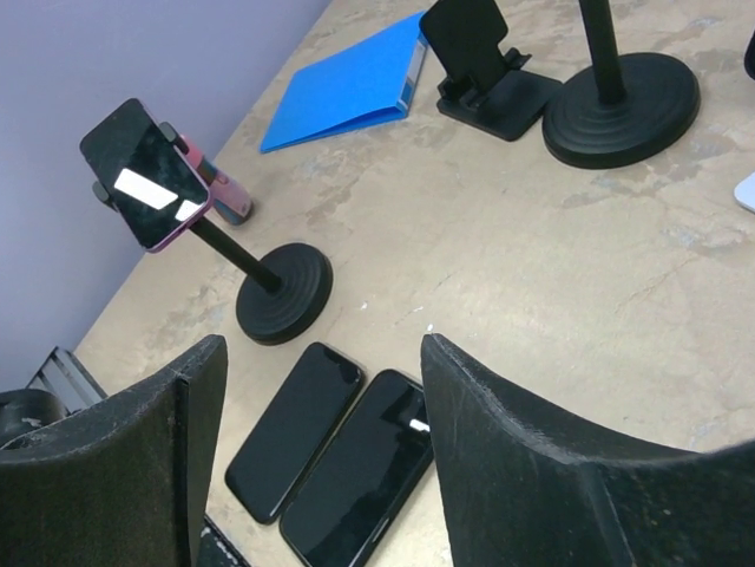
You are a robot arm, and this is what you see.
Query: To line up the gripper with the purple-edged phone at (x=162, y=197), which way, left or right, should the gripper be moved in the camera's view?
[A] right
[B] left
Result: B
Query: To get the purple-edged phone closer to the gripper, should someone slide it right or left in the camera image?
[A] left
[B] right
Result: B
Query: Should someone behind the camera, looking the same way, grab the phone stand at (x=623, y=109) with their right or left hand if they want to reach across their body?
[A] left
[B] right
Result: A
